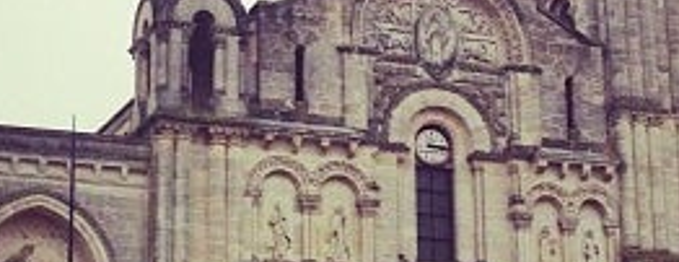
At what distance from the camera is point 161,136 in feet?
134

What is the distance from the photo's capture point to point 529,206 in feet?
143

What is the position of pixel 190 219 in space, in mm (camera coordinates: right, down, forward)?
(-2837, 1676, 40568)

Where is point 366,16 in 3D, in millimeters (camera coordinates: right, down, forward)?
(557, -2333, 43446)

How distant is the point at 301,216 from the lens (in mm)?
41767

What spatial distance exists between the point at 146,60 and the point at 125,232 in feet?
13.3

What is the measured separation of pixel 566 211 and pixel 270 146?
21.3 ft

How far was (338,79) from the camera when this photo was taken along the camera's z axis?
141 feet

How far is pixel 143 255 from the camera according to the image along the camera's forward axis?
40441mm

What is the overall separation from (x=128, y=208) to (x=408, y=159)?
6.03 metres

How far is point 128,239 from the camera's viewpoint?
40404 mm

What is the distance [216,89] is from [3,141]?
4.34m

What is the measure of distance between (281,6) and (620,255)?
8695mm

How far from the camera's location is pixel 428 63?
4384 cm

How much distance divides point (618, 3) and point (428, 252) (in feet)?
23.1

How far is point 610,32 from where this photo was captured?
45184 mm

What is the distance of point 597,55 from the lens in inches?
1778

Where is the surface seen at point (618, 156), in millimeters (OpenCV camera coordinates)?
(5833, 543, 44482)
